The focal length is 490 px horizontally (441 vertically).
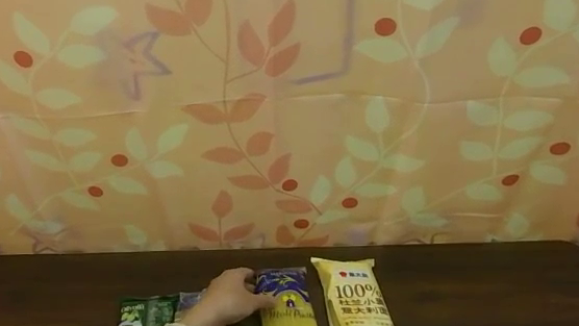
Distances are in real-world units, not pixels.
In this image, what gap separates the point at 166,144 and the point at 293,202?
223mm

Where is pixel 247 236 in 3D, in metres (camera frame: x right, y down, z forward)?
(-0.071, 0.135, 0.817)

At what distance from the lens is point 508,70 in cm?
65.6

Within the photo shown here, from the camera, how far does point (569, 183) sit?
80.9 cm

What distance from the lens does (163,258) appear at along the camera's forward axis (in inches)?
34.38

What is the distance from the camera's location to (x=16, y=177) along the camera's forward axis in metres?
0.667

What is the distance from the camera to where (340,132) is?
2.294 ft

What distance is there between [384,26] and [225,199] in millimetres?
356

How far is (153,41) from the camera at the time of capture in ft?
1.869

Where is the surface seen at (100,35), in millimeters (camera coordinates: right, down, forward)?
(-224, -169, 549)

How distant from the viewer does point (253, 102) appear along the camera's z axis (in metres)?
0.645

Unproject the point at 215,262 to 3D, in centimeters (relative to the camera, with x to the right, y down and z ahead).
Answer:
(-14.0, 20.9, 91.5)

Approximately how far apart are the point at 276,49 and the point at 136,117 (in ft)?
0.683

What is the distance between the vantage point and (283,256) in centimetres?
96.5

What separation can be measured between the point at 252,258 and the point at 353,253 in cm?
20.0

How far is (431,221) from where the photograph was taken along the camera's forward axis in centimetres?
82.7

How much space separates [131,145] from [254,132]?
0.172 metres

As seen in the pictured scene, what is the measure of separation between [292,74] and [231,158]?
16.8 cm
